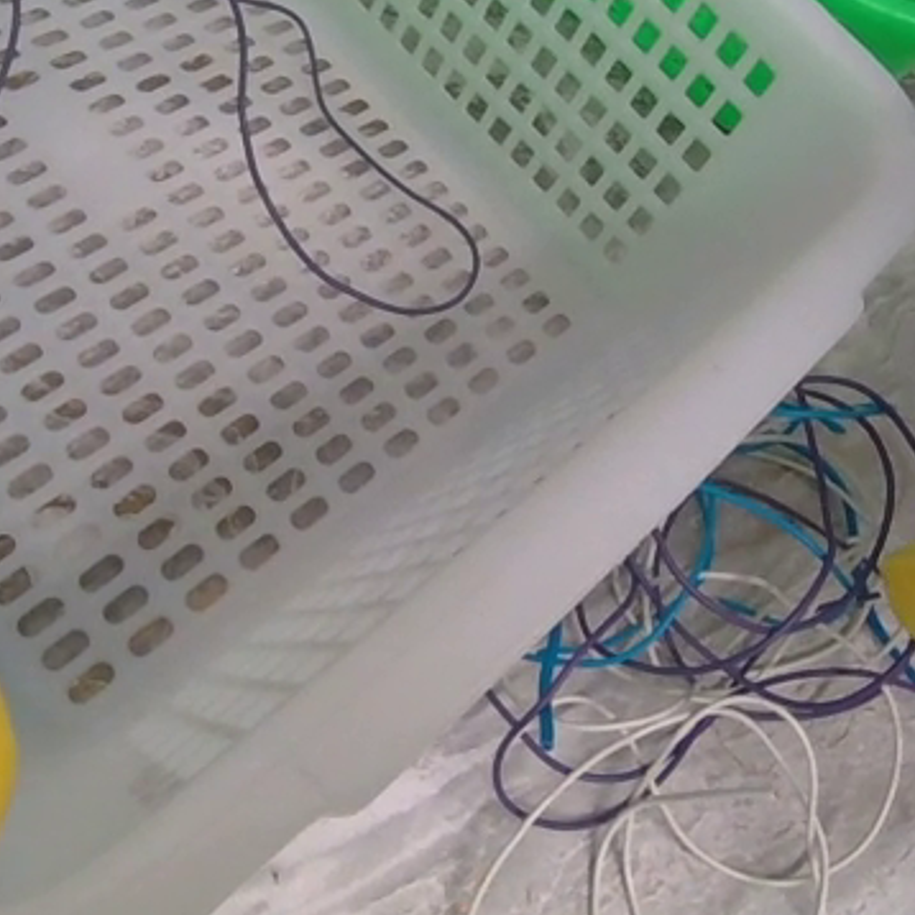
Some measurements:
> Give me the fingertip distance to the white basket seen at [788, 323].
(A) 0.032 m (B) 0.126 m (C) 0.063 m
(B) 0.126 m
